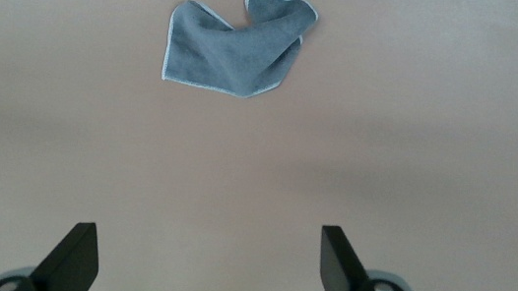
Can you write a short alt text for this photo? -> A rumpled blue-grey cloth lies on a plain pale surface, with two dark gripper fingers at the bottom of the view.
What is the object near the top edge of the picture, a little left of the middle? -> A blue-grey cloth with pale edges
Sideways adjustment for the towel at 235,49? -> 1.2 centimetres to the right
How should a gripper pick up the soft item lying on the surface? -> Pinch a raised fold or a corner of it and lift it straight up.
